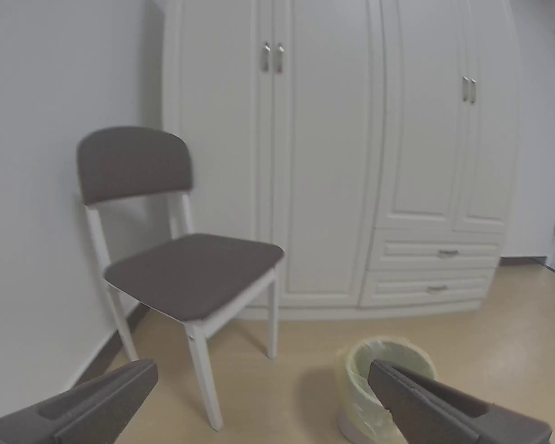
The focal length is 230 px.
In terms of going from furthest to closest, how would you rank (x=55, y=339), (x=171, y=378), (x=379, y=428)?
(x=171, y=378)
(x=55, y=339)
(x=379, y=428)

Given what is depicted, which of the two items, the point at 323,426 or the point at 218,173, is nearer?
the point at 323,426

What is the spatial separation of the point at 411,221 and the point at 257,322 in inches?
31.12

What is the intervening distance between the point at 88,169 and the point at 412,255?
117.0 cm

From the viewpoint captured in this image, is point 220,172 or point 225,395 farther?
point 220,172

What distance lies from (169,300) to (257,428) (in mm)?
462

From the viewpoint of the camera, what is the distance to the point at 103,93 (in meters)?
0.683

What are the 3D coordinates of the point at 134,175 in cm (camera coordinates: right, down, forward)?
(-40.1, -14.1, 59.0)

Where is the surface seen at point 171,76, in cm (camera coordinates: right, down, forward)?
(-36.7, -53.0, 72.4)

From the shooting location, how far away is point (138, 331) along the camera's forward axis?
0.843m

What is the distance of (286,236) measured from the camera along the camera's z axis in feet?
2.912

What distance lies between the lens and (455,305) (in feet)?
3.311

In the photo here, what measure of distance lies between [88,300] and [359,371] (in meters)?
0.876

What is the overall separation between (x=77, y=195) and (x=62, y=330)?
0.423 meters

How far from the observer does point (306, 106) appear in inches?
30.35

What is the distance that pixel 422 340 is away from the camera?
844 mm

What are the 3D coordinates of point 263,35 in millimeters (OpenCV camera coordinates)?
(-39, -654, 702)

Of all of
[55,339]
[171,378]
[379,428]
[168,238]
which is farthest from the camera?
[168,238]

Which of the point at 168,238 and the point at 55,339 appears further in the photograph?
the point at 168,238

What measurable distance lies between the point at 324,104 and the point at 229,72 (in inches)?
13.57

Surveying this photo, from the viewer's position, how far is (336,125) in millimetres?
790

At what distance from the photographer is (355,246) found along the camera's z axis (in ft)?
2.970

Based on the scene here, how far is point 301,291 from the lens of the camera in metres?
0.952
